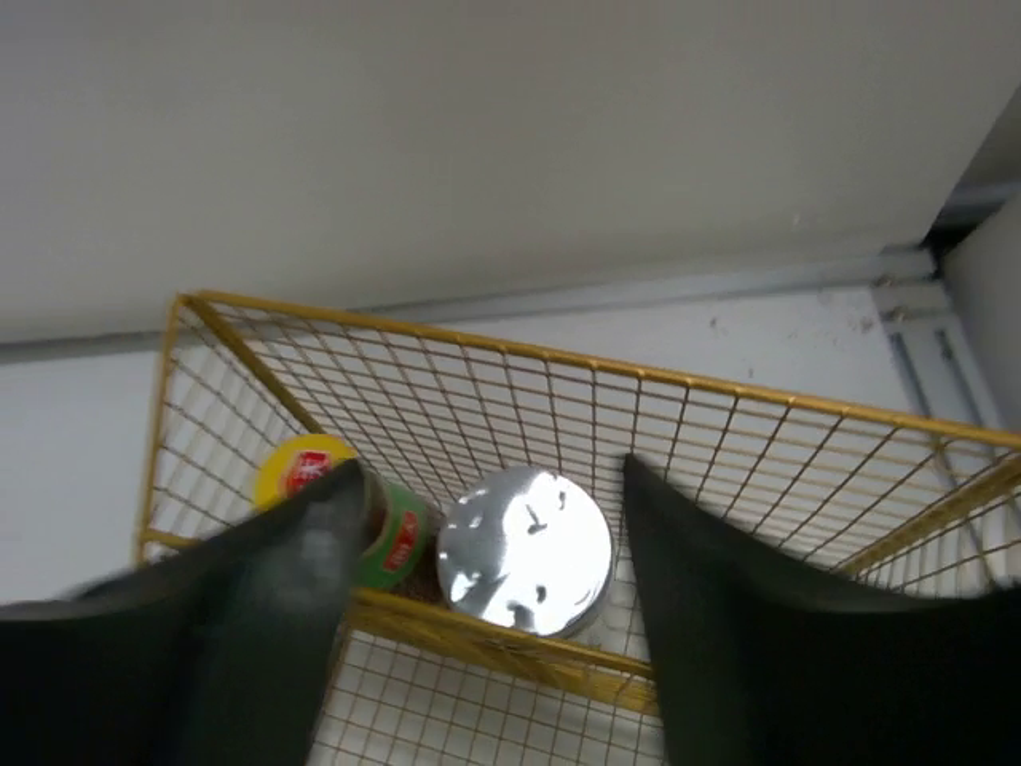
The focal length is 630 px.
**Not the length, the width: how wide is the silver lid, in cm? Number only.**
5.7

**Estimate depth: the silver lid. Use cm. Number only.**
20.1

